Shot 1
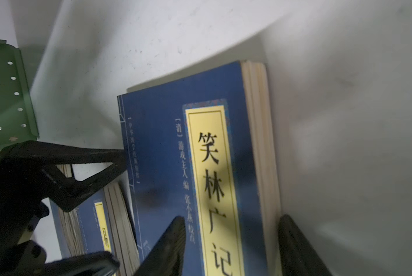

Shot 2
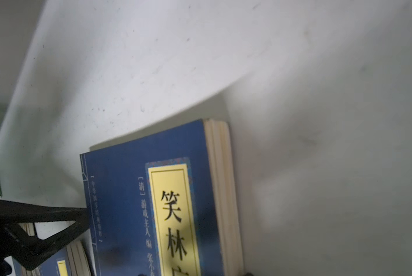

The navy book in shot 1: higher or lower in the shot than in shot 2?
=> Higher.
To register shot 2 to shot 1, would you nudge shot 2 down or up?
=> Up.
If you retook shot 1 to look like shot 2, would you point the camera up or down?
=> Up.
